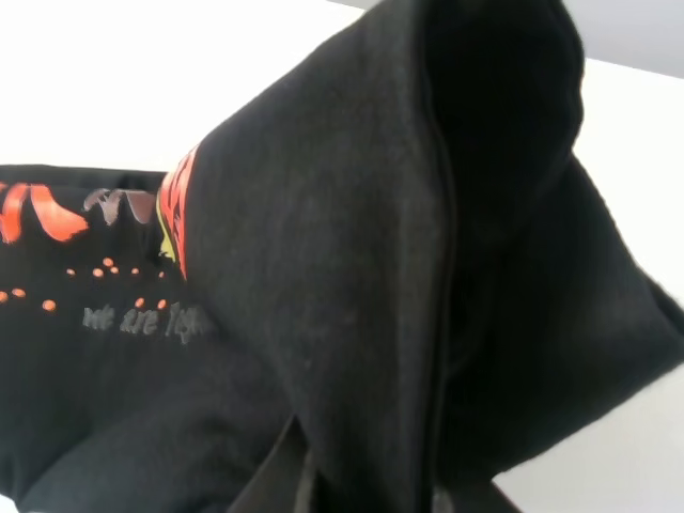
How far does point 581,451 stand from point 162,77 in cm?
28.9

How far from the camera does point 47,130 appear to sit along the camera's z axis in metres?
0.359

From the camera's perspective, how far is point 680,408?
0.290m

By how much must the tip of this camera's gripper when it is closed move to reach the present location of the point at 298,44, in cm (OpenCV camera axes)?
(-2.8, -15.2, 24.3)

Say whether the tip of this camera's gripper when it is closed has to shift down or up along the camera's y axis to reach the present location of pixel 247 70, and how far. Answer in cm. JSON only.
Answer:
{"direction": "up", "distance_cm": 13.7}

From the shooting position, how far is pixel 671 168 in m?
0.324

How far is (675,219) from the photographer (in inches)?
12.44

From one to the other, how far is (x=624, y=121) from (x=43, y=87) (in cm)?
31.6

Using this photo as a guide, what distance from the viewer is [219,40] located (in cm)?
36.8

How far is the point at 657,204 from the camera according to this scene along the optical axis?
31.9cm

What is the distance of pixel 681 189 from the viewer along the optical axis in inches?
12.60

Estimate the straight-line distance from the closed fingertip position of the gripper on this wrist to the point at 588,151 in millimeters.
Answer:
259

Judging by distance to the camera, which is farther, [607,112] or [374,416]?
[607,112]

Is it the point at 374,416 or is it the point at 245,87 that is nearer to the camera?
the point at 374,416

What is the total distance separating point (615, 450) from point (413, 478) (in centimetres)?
23.3

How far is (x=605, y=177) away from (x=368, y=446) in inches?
10.69

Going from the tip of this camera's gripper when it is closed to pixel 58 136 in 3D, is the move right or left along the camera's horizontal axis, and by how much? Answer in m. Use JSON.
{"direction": "left", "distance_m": 0.159}

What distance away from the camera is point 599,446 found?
288mm

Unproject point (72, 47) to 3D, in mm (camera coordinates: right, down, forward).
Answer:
(-154, -123, 375)

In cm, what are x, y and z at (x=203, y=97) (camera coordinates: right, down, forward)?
(-7.5, -9.0, 35.7)

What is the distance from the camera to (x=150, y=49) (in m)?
0.370

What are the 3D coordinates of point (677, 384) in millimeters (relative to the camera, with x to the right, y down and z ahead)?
(152, 56, 293)

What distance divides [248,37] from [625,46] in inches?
8.25

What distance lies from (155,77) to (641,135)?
26.2cm
